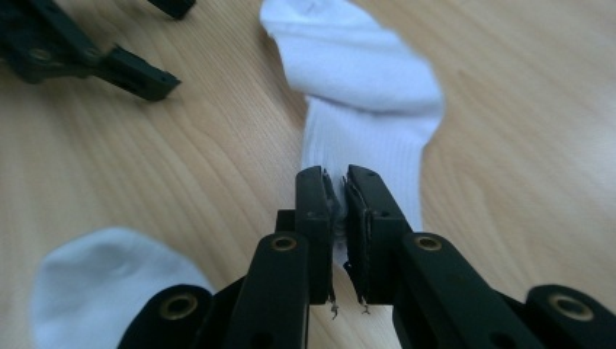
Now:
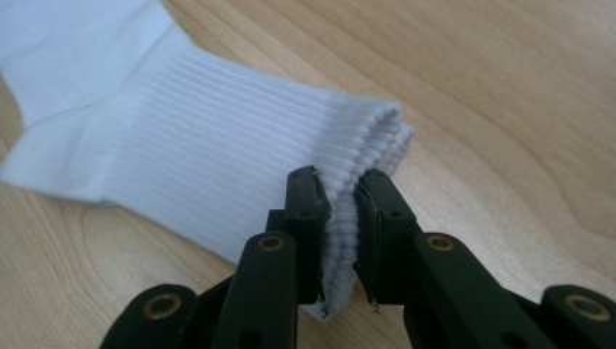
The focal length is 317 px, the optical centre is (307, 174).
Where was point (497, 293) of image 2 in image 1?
on the gripper
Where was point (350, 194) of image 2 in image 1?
moved
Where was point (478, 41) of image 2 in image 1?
out of view
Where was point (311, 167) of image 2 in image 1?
moved
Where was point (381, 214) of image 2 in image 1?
on the gripper
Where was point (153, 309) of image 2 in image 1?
on the gripper
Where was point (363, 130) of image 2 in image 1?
out of view
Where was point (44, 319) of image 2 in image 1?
out of view
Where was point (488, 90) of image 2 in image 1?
out of view
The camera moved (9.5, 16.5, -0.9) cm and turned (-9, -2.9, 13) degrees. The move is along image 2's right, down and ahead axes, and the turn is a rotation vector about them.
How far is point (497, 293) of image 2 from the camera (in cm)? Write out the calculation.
Same point in image 1: it moves with the camera, so can't triangulate
Estimated depth ~ 5.5 cm
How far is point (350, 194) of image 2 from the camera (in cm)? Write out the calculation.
Same point in image 1: it moved, so can't triangulate
Estimated depth ~ 9.1 cm
